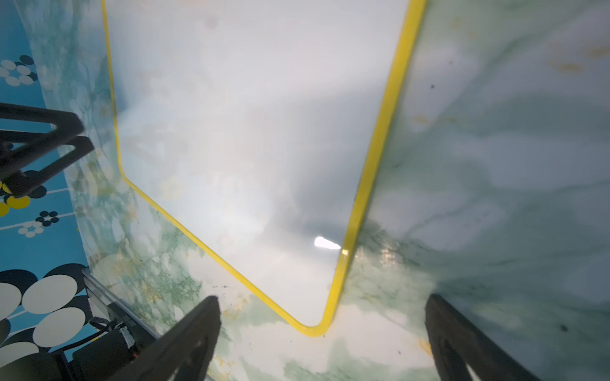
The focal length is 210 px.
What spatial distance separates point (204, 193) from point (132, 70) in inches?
5.07

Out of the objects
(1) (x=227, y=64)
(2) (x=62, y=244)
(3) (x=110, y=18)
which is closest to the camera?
(1) (x=227, y=64)

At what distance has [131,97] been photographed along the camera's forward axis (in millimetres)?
201

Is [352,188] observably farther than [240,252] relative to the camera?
No

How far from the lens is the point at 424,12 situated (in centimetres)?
7.9

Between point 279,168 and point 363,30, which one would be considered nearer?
point 363,30

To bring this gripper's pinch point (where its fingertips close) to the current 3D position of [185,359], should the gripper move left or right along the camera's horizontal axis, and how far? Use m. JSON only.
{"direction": "left", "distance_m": 0.048}

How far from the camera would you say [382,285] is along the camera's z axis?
10.8 centimetres

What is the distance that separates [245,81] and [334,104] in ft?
0.200

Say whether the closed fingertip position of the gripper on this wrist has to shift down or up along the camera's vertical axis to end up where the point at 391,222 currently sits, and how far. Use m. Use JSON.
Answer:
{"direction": "up", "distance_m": 0.035}

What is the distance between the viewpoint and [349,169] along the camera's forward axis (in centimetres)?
10.5

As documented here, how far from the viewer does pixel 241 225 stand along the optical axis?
6.09 inches

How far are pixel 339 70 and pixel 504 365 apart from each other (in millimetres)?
111

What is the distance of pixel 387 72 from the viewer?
0.089 m

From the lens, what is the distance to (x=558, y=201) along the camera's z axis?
7.1 cm

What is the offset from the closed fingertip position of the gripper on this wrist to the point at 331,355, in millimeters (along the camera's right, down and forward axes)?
(10, 49, 39)

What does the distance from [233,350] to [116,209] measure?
0.789ft

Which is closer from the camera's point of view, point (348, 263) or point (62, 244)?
point (348, 263)

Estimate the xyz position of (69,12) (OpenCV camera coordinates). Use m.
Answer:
(-0.287, -0.190, 0.249)

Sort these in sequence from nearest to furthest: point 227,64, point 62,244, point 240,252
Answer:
point 227,64, point 240,252, point 62,244

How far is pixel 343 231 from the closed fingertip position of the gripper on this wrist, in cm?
3.7

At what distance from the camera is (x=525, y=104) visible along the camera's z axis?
0.071 metres

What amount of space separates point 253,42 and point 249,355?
0.727ft

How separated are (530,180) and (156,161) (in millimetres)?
257

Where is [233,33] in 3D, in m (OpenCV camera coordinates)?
(-0.048, -0.085, 0.125)

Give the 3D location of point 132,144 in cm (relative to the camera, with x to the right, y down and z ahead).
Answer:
(-18.8, -4.0, 21.8)

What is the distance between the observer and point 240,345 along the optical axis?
0.611 feet
